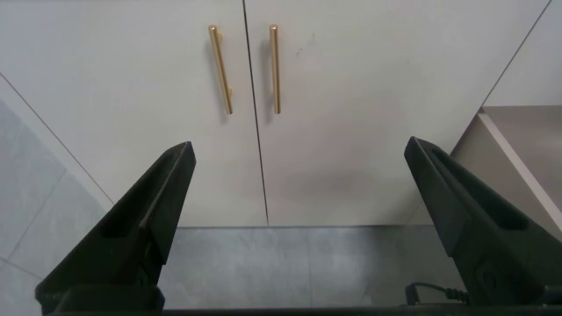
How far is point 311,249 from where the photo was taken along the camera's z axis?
0.858 meters

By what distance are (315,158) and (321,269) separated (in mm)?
403

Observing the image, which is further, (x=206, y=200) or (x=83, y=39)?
(x=206, y=200)

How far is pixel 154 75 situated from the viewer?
42.8 centimetres

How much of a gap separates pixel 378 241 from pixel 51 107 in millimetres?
857

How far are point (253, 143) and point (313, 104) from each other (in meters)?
0.138

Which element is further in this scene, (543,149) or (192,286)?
(192,286)

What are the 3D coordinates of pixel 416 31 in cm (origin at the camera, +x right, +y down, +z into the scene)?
(18.4, -17.4, 38.5)

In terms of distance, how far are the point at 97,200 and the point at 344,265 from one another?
0.668 meters

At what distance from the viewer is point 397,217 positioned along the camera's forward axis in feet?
2.520

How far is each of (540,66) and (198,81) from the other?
517 millimetres

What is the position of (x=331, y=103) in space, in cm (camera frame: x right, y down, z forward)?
(8.5, -9.4, 47.3)

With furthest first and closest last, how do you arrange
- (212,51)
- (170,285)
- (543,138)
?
(170,285) → (543,138) → (212,51)

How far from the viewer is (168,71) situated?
0.423 meters

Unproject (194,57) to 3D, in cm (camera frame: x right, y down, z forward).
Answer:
(-11.9, -14.5, 40.7)

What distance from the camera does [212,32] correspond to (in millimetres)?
352

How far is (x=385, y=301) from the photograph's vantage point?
2.537ft

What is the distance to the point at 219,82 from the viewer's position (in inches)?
17.28

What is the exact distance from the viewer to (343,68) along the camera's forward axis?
42.6 centimetres

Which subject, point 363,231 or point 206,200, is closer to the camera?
point 206,200

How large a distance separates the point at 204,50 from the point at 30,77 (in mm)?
271

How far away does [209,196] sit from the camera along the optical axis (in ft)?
2.196

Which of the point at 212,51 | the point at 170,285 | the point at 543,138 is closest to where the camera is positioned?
the point at 212,51
